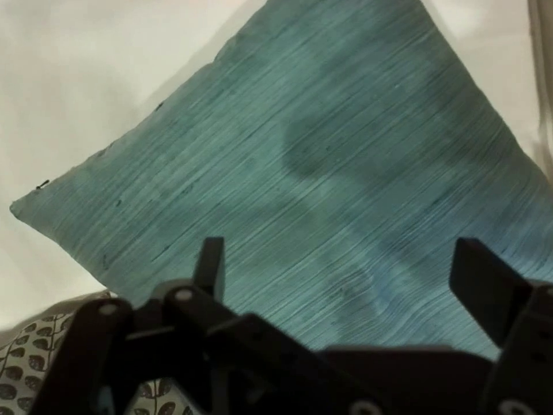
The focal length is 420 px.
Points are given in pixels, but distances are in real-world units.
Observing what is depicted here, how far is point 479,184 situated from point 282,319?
0.15m

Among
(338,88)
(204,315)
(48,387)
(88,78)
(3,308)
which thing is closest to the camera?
(48,387)

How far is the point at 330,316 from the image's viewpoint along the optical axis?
0.28m

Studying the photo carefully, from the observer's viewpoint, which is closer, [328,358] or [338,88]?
[328,358]

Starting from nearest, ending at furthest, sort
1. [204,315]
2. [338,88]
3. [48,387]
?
[48,387]
[204,315]
[338,88]

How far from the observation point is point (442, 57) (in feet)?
0.94

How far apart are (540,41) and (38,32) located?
0.46 meters

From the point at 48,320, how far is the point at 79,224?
0.504 ft

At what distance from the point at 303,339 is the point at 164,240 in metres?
0.12

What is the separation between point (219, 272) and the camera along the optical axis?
0.13m

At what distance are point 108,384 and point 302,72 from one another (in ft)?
0.76

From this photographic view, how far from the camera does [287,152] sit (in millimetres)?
276

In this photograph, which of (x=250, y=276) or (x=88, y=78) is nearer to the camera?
(x=250, y=276)

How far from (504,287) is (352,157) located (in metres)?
0.16

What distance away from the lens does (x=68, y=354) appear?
89 mm

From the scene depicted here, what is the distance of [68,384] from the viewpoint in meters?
0.08

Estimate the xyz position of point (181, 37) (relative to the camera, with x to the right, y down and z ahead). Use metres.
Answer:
(-0.086, -0.153, 0.378)

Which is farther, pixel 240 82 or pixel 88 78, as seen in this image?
pixel 88 78

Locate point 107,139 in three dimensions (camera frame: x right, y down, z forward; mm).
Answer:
(-161, -65, 396)

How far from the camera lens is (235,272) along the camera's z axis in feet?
0.94

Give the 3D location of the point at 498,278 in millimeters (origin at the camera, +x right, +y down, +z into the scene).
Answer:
(68, 22, 132)

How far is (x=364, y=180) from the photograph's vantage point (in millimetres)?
274

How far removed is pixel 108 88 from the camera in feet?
1.26
